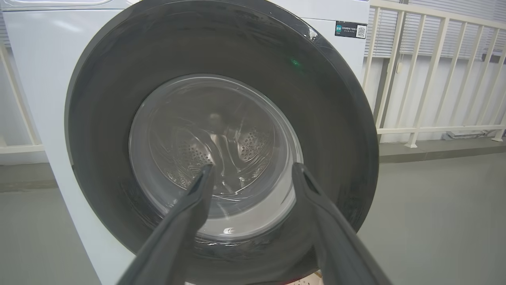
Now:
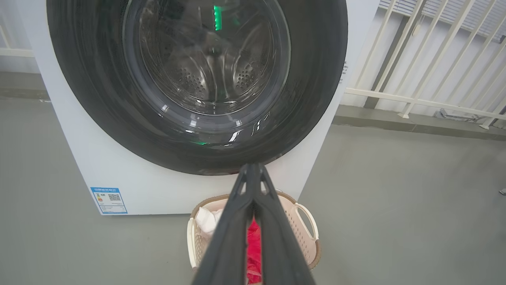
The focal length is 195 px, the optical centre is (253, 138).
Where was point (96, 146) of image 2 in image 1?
[110, 248]
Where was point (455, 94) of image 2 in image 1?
[455, 115]
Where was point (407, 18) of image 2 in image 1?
[387, 59]
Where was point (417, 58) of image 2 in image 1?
[408, 91]
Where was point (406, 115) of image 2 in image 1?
[414, 145]
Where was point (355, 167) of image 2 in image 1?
[377, 214]
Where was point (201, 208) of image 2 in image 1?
out of view
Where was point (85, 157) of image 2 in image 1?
[99, 260]
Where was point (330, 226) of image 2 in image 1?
out of view
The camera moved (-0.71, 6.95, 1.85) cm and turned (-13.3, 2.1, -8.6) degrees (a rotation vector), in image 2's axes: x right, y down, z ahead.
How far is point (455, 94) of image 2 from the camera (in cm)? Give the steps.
Same point in image 1: (455, 115)
Lens distortion: too large to triangulate
Estimated depth ≈ 151.5 cm
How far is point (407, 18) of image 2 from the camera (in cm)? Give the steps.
Same point in image 1: (387, 59)
Lens distortion: too large to triangulate
Estimated depth ≈ 120.8 cm
